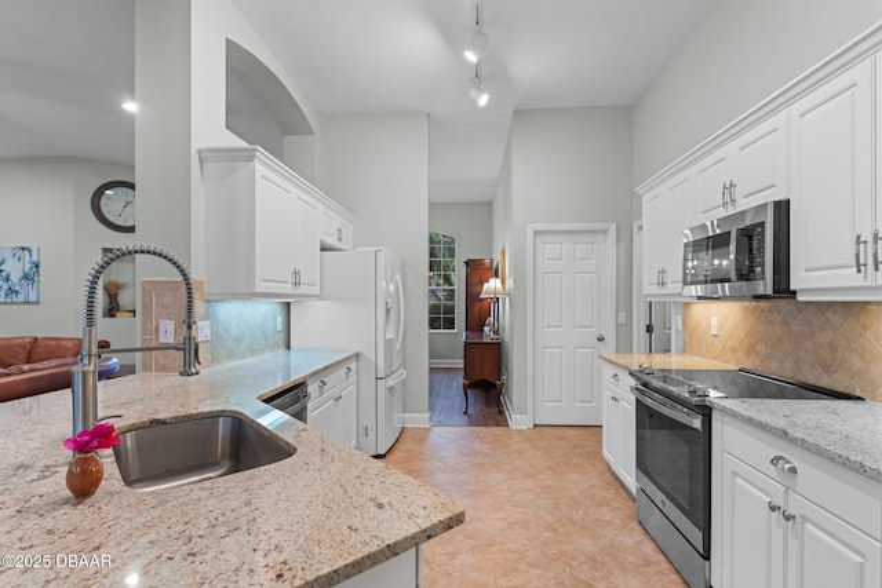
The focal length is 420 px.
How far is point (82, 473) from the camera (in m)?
0.845
